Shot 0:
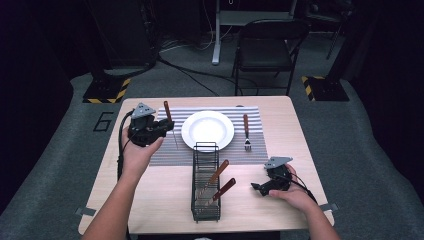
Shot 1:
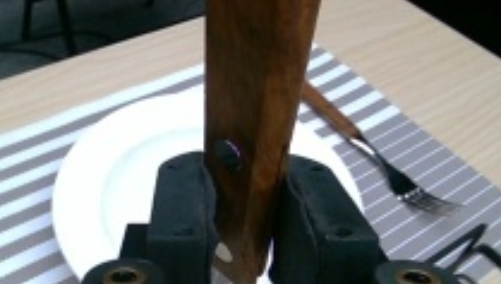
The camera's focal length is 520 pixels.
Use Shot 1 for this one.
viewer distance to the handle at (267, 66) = 7.6 centimetres.
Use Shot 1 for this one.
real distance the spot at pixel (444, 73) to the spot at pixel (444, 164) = 13.5 centimetres.
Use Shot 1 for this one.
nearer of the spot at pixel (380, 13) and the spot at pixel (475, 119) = The spot at pixel (475, 119).
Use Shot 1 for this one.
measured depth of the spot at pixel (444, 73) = 55.3 centimetres.
